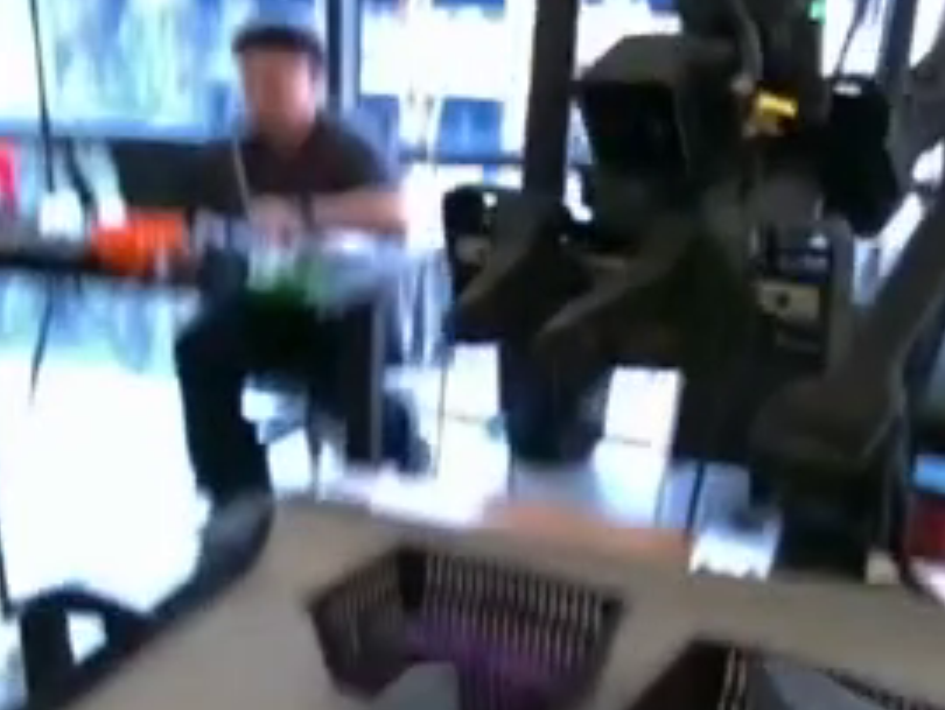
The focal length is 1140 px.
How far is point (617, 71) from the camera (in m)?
0.418
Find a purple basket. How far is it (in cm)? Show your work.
Location: (428, 606)
Endpoints: (320, 591), (597, 679)
Span in the image = sqrt((597 - 320)^2 + (679 - 591)^2) = 291 px
True span ≈ 16.1 cm
Distance = focal length * true span / span in the image = 1140 * 16.1 / 291 = 63.1 cm
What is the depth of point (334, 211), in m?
2.476
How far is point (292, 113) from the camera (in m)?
2.660
